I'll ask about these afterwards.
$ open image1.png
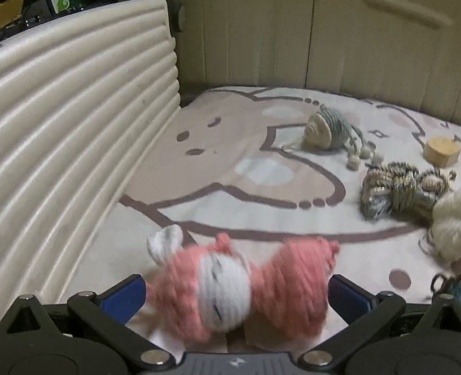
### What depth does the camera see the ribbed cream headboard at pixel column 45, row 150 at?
It's about 6.8 inches away.

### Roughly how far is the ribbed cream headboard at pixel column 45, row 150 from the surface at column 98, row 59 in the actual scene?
It's about 4.0 inches.

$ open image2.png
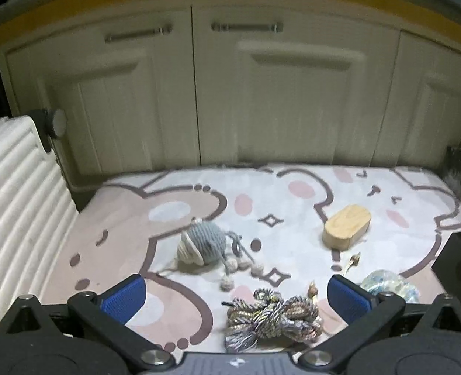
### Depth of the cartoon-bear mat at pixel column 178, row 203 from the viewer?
16.6 inches from the camera.

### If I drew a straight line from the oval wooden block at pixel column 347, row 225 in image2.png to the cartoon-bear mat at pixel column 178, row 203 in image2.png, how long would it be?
Estimated: 9.9 inches.

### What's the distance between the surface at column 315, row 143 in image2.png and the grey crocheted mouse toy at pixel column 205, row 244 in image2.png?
Roughly 11.8 inches.

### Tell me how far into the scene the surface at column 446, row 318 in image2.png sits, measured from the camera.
Maybe 2.6 inches.

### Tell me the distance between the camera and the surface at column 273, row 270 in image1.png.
It's roughly 5.9 inches from the lens.

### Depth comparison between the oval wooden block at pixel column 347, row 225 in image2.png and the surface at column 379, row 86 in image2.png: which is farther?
The surface at column 379, row 86 in image2.png is further.

